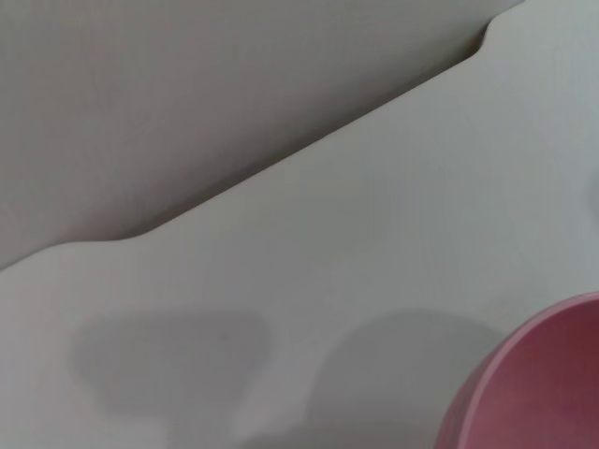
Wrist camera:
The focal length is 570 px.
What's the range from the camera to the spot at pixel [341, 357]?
317 mm
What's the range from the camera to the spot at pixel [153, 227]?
392 mm
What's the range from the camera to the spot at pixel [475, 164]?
398 mm
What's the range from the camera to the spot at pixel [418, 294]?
340 mm
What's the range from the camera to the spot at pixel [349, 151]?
400 mm
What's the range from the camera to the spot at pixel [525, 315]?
336 mm
